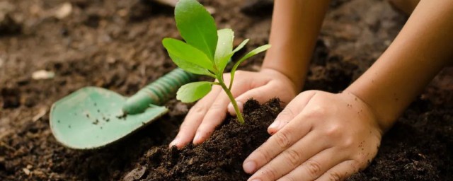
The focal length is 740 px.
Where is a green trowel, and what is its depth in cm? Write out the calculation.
Position in the image: (110, 111)
Endpoints: (52, 132), (195, 78)
Span in the image = √((195 − 52)² + (132 − 78)²) = 153 px
Physical span ≈ 17.8 cm
Depth = focal length × physical span ÷ span in the image = 740 × 17.8 ÷ 153 = 86.1 cm
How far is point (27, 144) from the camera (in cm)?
89.3
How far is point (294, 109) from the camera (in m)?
0.754
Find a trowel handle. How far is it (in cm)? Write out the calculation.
Position in the image: (158, 91)
Endpoints: (123, 110), (190, 73)
Span in the image = √((190 − 123)² + (110 − 73)²) = 77 px
Physical span ≈ 9.0 cm
Depth = focal length × physical span ÷ span in the image = 740 × 9.0 ÷ 77 = 86.5 cm
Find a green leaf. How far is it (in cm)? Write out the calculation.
Position in the image: (186, 54)
Endpoints: (162, 42), (213, 66)
Span in the image = √((213 − 162)² + (66 − 42)²) = 56 px
Physical span ≈ 5.1 cm
Depth = focal length × physical span ÷ span in the image = 740 × 5.1 ÷ 56 = 67.4 cm
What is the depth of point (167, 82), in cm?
86.2
